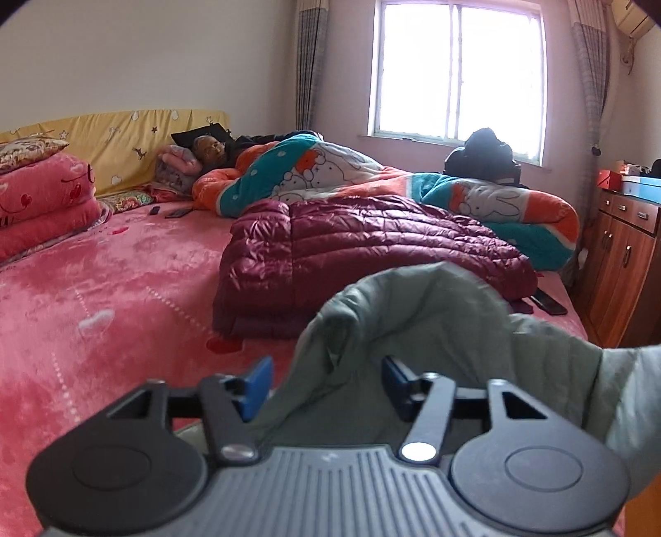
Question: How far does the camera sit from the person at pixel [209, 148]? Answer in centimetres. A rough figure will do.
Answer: The person at pixel [209, 148] lies at roughly 137 centimetres from the camera.

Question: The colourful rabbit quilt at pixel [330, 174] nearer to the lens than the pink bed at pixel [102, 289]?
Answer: No

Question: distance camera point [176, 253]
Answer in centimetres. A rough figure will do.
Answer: From the lens, point [176, 253] is about 68 centimetres away.

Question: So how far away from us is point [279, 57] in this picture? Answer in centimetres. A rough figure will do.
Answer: The camera is separated from point [279, 57] by 200 centimetres.

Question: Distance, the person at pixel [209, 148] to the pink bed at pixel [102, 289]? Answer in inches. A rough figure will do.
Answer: In the real scene, the person at pixel [209, 148] and the pink bed at pixel [102, 289] are separated by 45 inches, point to point.

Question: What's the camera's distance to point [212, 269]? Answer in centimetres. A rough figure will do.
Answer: The estimated depth of point [212, 269] from the camera is 60 centimetres.

